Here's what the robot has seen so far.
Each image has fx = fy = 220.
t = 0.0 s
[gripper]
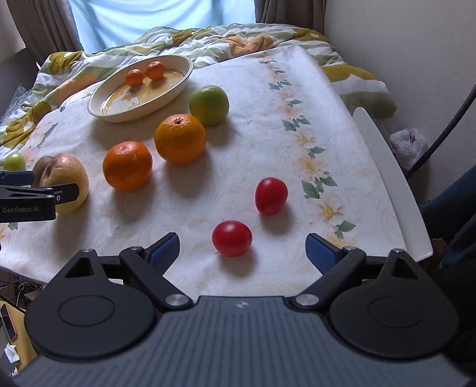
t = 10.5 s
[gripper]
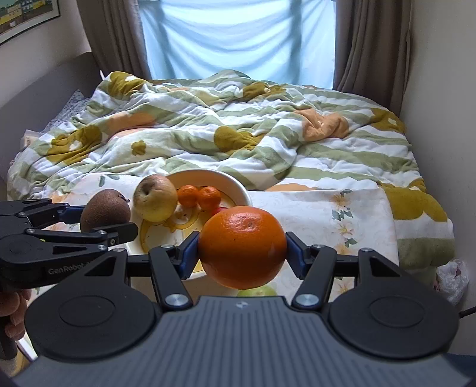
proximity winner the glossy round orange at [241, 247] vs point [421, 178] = The glossy round orange at [241, 247].
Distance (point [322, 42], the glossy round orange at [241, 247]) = 145.0 centimetres.
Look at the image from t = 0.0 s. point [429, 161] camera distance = 54.3 centimetres.
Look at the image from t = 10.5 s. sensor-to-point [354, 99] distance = 99.6 centimetres.
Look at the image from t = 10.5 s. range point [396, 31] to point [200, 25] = 120.8 centimetres.
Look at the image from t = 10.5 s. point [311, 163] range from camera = 70.2 centimetres.
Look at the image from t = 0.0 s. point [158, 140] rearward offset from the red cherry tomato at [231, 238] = 5.2 centimetres.
